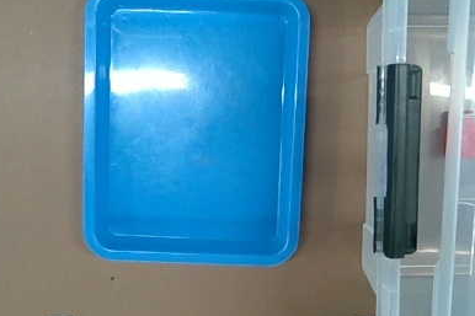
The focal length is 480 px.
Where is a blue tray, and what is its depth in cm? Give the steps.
Position in the image: (193, 130)
Edge pixels: (83, 120), (303, 128)
Apparent span = √((303 − 83)² + (128 − 120)²) = 220 px
Actual span ≈ 26.5 cm
Depth = focal length × actual span ÷ apparent span = 480 × 26.5 ÷ 220 = 57.8 cm
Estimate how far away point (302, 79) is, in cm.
57.0
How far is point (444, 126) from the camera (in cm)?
59.9
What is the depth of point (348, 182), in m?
0.607
